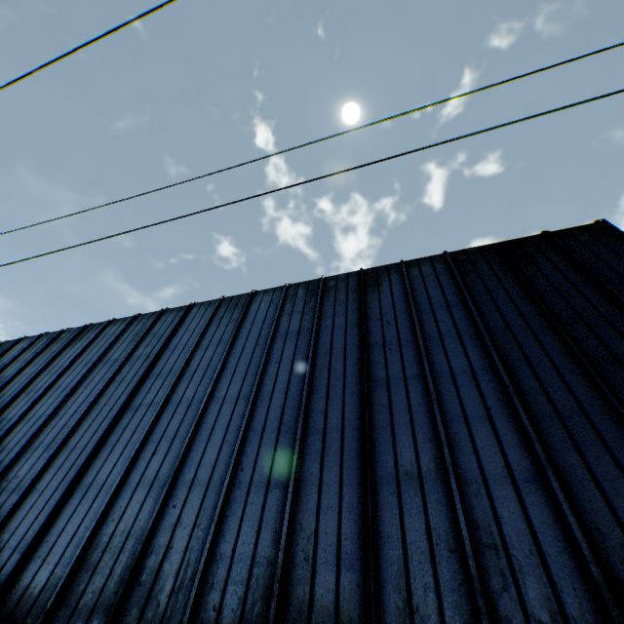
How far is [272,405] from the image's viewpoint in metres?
7.74

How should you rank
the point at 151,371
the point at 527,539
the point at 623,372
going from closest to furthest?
the point at 527,539
the point at 623,372
the point at 151,371

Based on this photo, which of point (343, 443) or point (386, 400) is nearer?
point (343, 443)

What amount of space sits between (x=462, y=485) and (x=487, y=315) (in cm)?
433

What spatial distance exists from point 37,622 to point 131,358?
23.8ft

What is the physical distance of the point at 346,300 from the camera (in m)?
10.2

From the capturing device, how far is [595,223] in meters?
9.41

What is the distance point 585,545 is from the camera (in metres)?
4.16

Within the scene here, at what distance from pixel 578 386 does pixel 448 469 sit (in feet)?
9.95

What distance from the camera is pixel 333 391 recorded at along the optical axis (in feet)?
24.6

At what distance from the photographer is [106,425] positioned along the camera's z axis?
8.97 meters

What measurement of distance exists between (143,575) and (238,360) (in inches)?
202

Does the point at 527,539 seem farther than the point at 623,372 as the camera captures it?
No

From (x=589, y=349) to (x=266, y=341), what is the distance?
7858 mm

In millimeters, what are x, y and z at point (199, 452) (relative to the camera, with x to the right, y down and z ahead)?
(-2631, 3291, 7289)

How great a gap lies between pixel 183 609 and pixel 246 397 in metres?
4.09

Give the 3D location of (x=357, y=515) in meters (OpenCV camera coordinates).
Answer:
(0.77, 3.47, 5.33)

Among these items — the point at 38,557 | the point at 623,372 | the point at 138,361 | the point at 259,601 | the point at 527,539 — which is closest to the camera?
the point at 527,539

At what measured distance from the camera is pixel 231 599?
495cm

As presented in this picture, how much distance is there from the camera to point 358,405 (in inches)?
276

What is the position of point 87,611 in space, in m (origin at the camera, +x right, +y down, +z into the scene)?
(-3.91, 5.22, 5.43)

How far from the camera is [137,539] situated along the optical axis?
6.14 m

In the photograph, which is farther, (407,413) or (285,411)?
(285,411)
